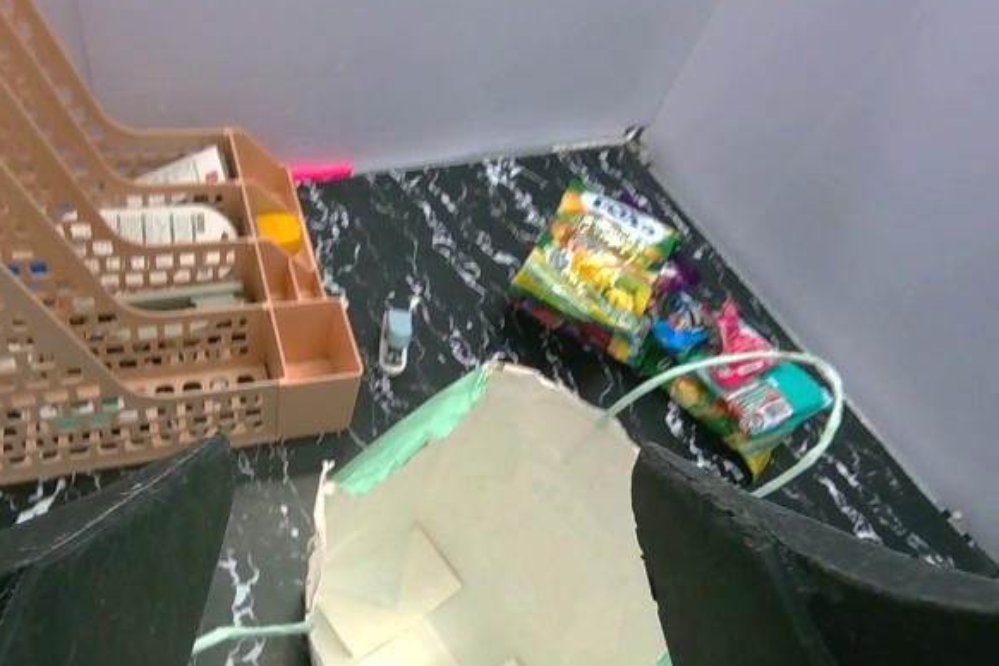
Looking down the gripper's axis, the fingertips are behind the paper bag seen at column 481, row 606 by 5 in.
From the hand's current position, the paper bag seen at column 481, row 606 is to the right.
